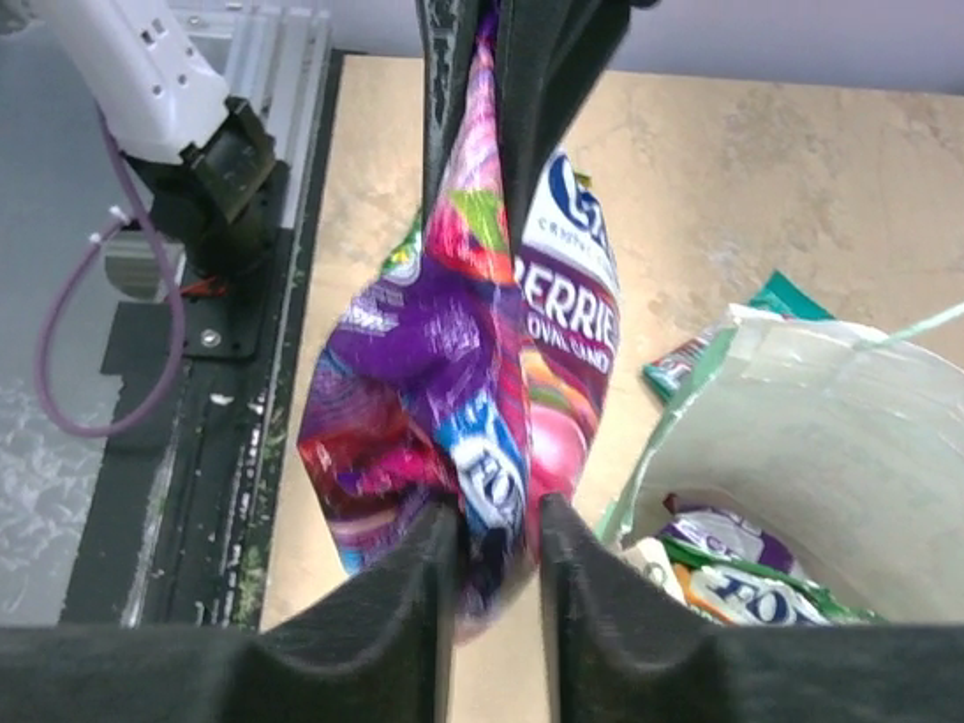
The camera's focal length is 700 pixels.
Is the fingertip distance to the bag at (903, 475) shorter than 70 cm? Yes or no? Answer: yes
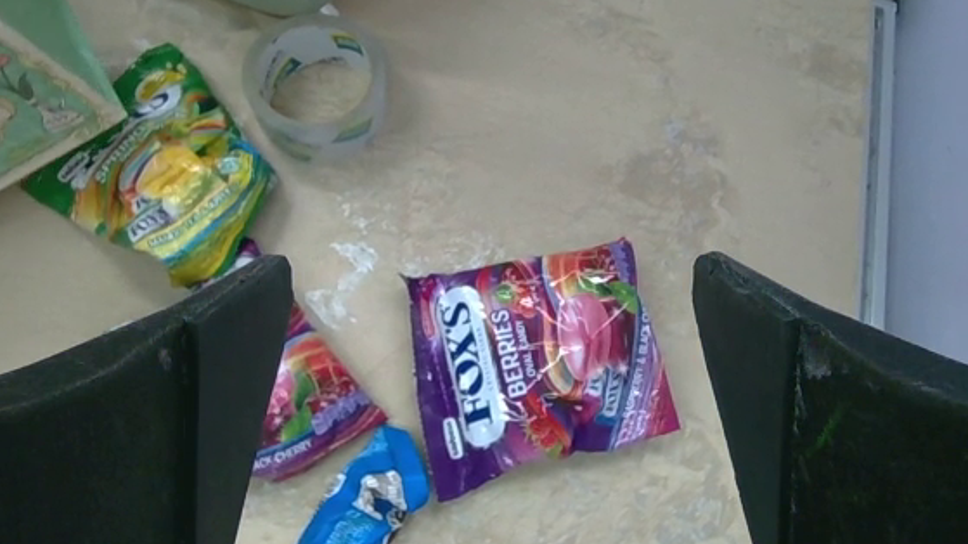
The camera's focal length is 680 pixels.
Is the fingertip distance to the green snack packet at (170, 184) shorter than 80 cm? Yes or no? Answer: yes
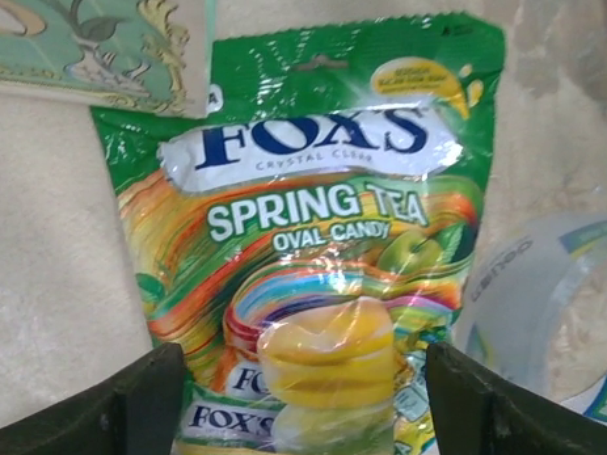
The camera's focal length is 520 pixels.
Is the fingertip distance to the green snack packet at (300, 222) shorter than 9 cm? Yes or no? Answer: yes
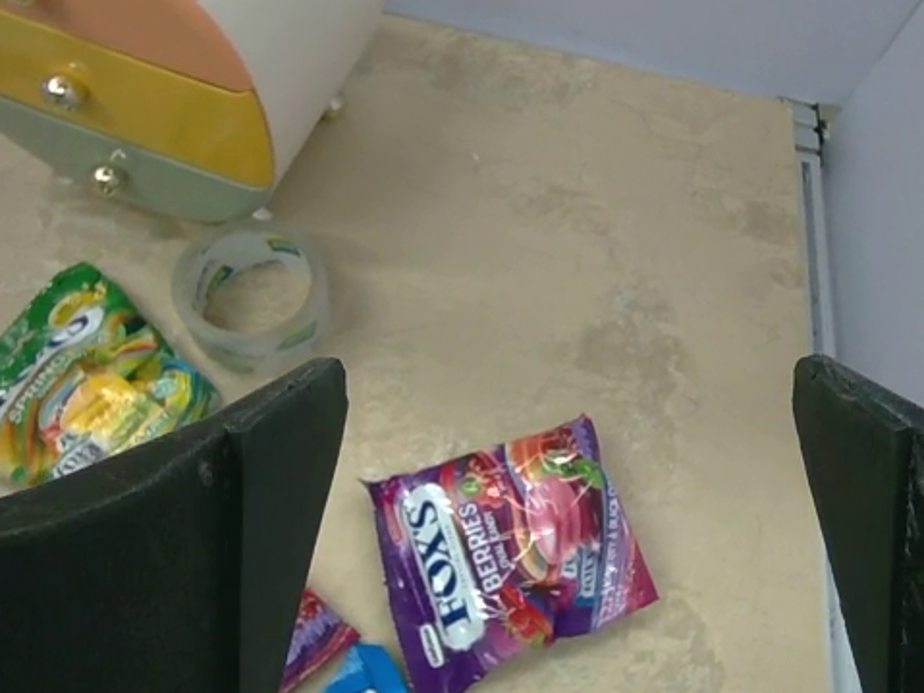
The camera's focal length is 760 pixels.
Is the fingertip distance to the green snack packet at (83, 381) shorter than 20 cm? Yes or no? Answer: no
